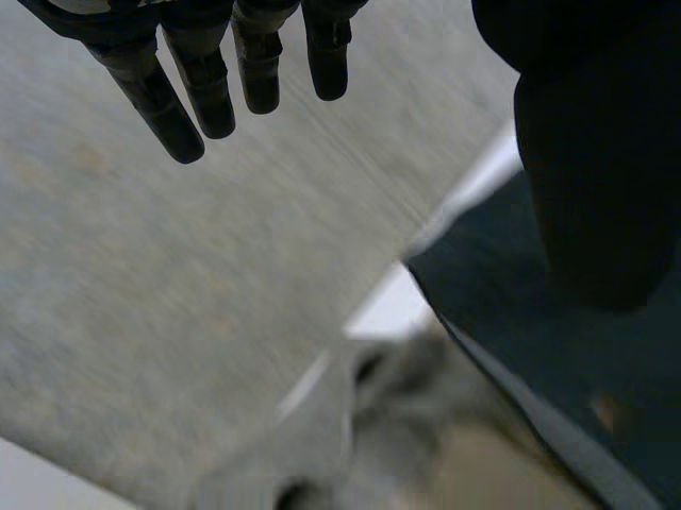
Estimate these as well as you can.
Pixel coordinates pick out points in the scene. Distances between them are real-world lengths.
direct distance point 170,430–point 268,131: 43.4 centimetres
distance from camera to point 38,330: 50.6 centimetres
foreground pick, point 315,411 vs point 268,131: Point 315,411
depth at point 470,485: 25.8 centimetres
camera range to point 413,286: 58.6 centimetres
